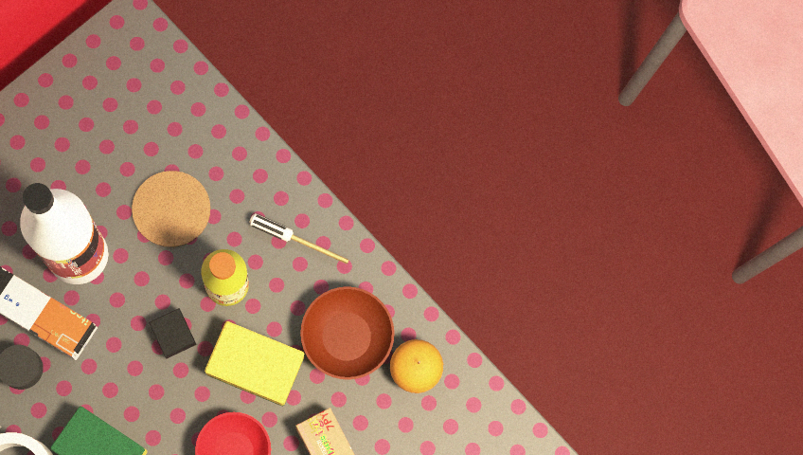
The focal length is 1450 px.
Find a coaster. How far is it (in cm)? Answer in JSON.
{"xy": [170, 209], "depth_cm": 184.3}
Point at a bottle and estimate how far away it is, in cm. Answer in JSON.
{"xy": [62, 234], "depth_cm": 161.4}
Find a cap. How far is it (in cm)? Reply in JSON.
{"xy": [20, 367], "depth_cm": 176.0}
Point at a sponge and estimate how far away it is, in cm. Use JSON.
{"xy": [255, 363], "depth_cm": 177.6}
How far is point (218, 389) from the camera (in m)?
1.80
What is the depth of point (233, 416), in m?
1.77
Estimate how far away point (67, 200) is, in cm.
162.1
